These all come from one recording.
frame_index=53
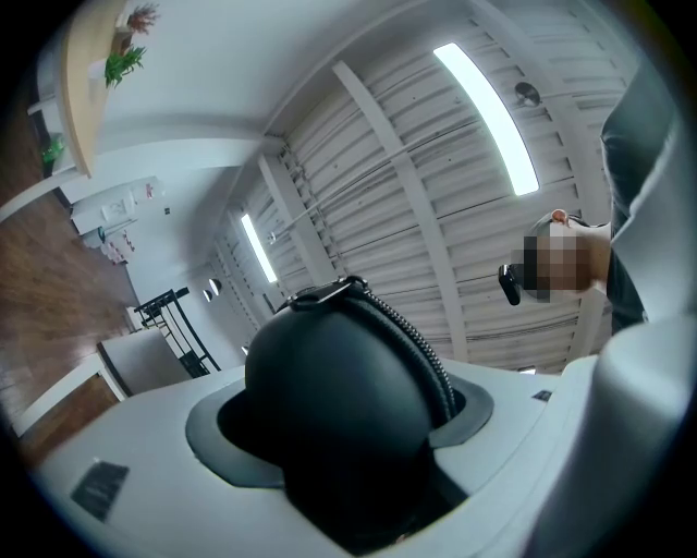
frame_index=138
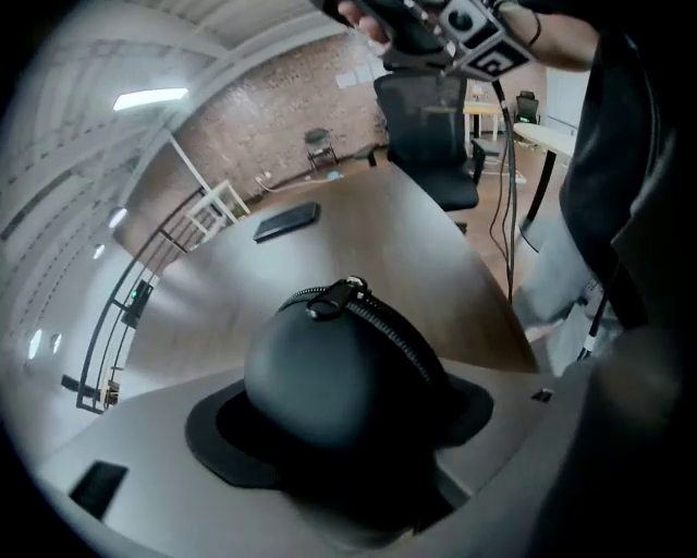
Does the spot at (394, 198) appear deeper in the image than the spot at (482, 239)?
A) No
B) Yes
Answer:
A
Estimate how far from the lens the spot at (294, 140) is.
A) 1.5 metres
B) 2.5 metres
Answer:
B
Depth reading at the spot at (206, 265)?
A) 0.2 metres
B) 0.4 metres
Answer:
B
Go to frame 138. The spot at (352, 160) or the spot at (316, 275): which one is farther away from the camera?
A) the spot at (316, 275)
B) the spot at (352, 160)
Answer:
B
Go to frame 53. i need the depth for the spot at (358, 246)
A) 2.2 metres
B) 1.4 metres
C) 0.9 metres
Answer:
A
